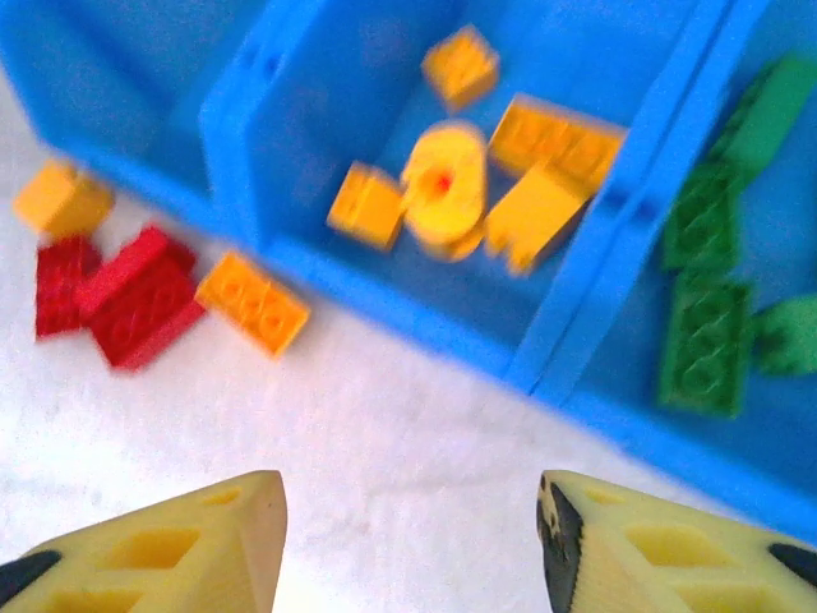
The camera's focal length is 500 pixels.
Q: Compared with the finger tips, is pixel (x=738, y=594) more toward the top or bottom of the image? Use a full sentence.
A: Pixel (x=738, y=594) is nearer the bottom of the image than the finger tips.
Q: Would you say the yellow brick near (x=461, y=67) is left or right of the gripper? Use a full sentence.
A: With the gripper as reference, the yellow brick near (x=461, y=67) sits to the right.
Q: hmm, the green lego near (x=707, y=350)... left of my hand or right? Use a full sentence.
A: Relative to the gripper, the green lego near (x=707, y=350) is on the right.
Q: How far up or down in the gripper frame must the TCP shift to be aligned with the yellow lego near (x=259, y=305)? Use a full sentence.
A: The up/down offset of the yellow lego near (x=259, y=305) from the tool axis, in gripper coordinates, is 4.7 cm down.
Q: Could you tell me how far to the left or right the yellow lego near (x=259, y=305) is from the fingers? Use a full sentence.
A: To be in line with the yellow lego near (x=259, y=305), the fingertips should slide 8.0 cm to the left.
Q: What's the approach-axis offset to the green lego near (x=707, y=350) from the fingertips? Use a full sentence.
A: For the fingertips to be even with the green lego near (x=707, y=350), the arm must advance 13.0 cm.
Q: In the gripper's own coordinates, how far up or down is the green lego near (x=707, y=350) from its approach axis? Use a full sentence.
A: The up/down offset of the green lego near (x=707, y=350) from the tool axis, in the end effector's frame, is 4.6 cm down.
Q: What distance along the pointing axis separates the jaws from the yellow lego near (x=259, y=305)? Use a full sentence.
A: The forward distance from the fingertips along the gripper's pointing direction to the yellow lego near (x=259, y=305) is 17.7 cm.
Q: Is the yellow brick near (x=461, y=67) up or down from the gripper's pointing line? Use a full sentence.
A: In the gripper's own frame, pointing straight at the yellow brick near (x=461, y=67) requires the gripper to move up.
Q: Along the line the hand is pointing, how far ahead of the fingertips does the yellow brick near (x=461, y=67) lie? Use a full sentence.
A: In the gripper's forward direction, the gap from the tips to the yellow brick near (x=461, y=67) measures 25.3 cm.
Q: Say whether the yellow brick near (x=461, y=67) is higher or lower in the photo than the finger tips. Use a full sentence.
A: The yellow brick near (x=461, y=67) is higher in the photo.
